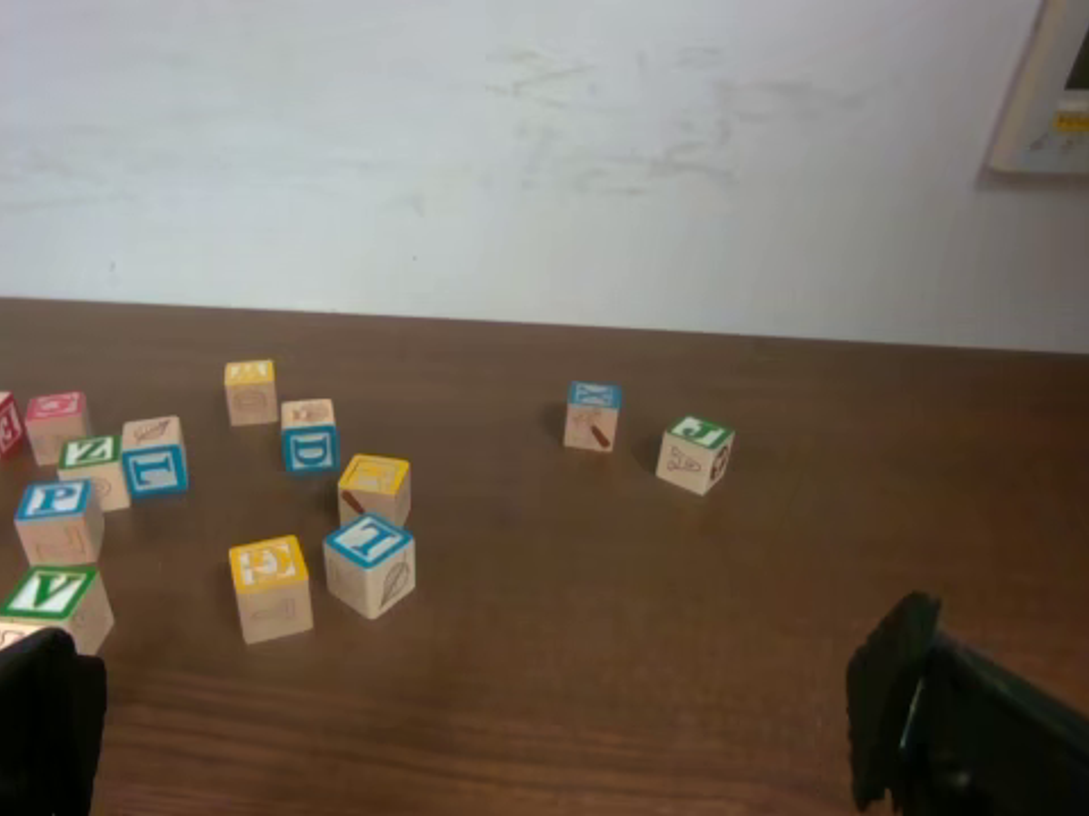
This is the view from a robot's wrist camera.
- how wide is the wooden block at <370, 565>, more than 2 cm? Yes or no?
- yes
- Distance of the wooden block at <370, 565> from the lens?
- roughly 32.2 cm
